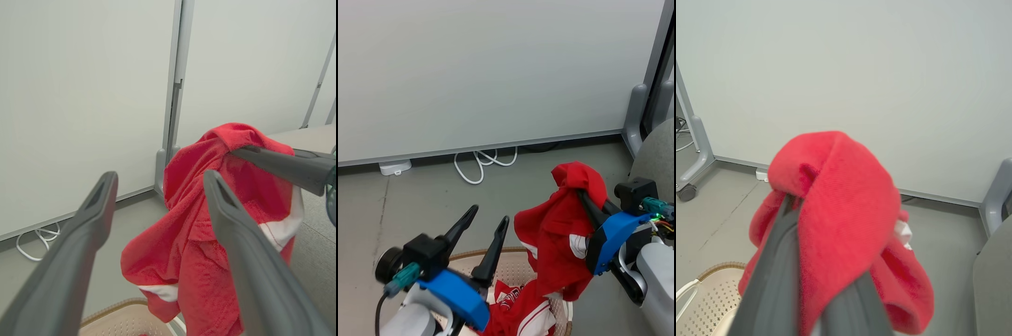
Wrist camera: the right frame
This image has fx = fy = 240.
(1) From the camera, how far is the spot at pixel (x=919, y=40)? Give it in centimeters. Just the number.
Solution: 52.8
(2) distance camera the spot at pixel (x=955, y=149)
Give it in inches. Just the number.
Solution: 26.0
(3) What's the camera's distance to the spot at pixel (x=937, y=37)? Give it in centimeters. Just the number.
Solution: 52.0
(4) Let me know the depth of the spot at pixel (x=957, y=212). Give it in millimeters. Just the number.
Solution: 820
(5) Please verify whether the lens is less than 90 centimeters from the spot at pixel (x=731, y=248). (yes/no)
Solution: yes
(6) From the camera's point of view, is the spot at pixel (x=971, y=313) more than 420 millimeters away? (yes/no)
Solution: yes
